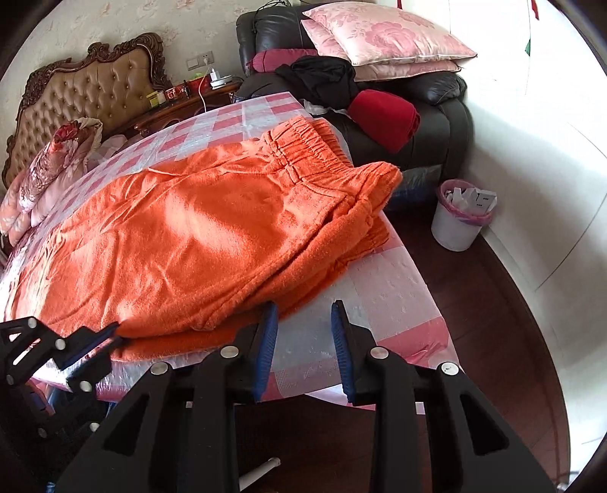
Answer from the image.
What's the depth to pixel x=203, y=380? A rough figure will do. ~59 millimeters
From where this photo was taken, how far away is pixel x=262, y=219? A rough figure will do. ~150 millimeters
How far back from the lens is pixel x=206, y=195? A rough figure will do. ~178 millimeters
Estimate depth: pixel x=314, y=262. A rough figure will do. ~124 millimeters
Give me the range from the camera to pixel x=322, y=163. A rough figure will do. ~168 millimeters
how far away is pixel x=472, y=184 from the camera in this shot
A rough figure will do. ~776 millimeters
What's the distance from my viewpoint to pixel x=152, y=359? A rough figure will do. ~117 millimeters
